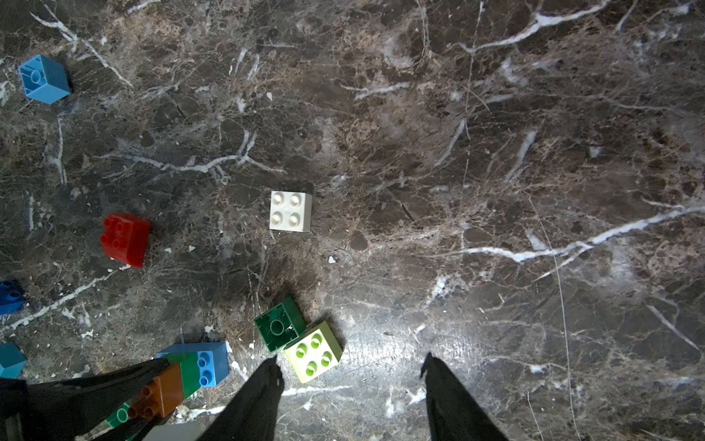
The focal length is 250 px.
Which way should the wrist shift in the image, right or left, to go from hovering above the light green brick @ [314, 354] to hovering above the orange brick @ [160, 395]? Left
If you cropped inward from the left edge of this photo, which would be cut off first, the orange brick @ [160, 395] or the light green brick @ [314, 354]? The orange brick
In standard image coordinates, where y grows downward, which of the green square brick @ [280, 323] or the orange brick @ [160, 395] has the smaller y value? The green square brick
